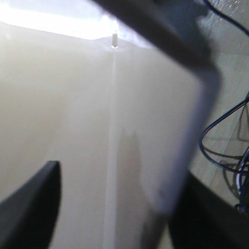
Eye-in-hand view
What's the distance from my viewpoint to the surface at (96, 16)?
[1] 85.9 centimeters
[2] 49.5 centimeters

[2] 49.5 centimeters

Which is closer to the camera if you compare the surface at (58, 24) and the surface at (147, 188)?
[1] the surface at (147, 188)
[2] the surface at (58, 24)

[1] the surface at (147, 188)

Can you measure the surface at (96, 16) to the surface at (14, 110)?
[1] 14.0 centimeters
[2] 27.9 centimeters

[2] 27.9 centimeters

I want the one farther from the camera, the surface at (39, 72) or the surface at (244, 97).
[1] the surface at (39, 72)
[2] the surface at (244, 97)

[2] the surface at (244, 97)

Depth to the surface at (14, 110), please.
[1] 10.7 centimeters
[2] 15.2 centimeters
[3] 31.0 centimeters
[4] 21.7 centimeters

[3] 31.0 centimeters

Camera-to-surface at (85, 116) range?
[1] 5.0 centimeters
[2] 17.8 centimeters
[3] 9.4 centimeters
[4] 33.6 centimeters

[4] 33.6 centimeters

